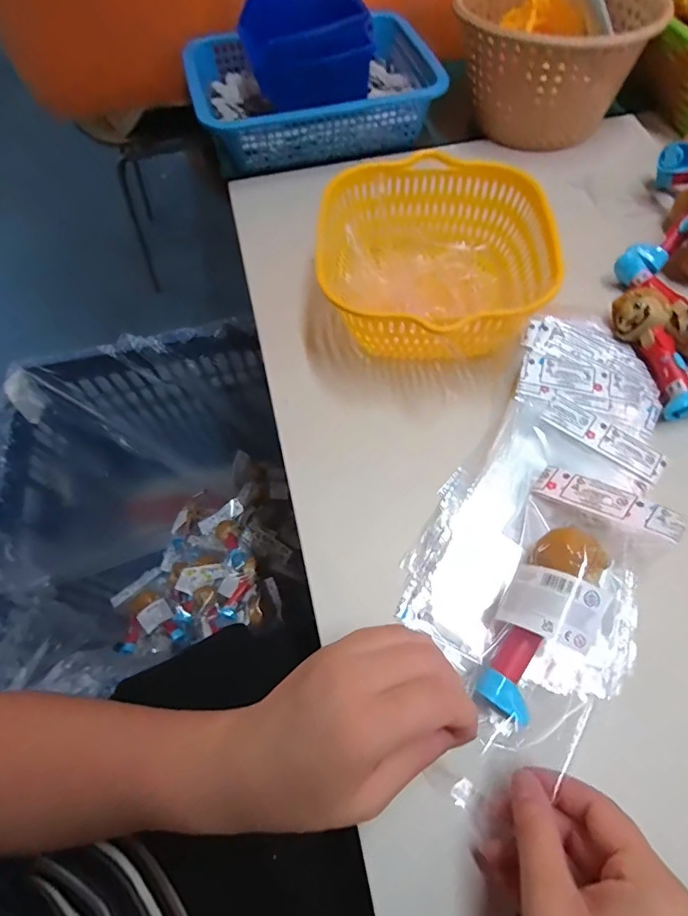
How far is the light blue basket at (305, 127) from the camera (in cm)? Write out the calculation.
Edge pixels: (194, 116), (447, 73)
Real size ≈ 31.8 cm
Apparent size = sqrt((447 - 194)^2 + (116 - 73)^2) = 257 px
Focal length ≈ 450 px
Distance from the camera = focal length * real size / apparent size = 450 * 31.8 / 257 = 55.7 cm
